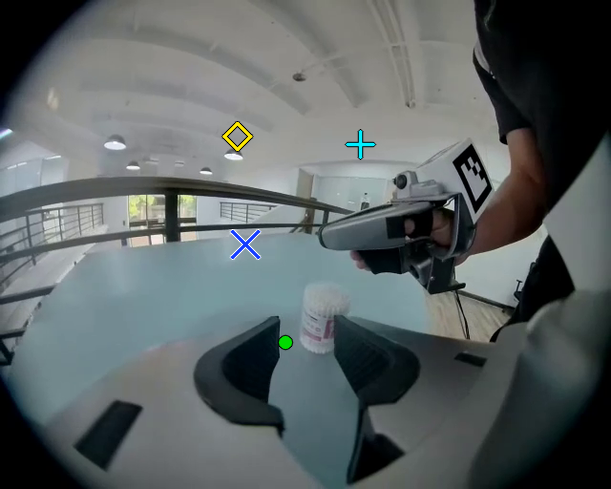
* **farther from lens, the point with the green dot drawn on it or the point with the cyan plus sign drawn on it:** The point with the cyan plus sign drawn on it
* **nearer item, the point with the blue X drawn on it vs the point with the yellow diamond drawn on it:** The point with the blue X drawn on it
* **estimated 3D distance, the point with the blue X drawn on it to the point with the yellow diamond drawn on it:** 5.35 m
